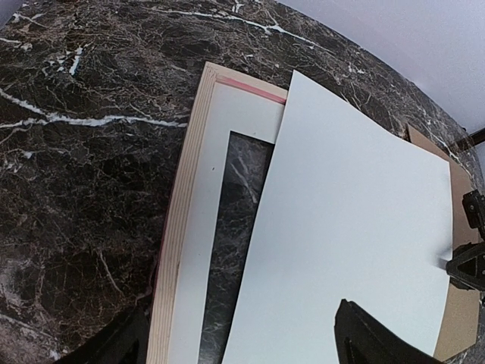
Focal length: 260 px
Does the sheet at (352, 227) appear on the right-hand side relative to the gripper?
yep
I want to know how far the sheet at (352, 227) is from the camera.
26.2 centimetres
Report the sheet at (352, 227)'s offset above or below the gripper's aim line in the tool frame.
down by 6.3 centimetres
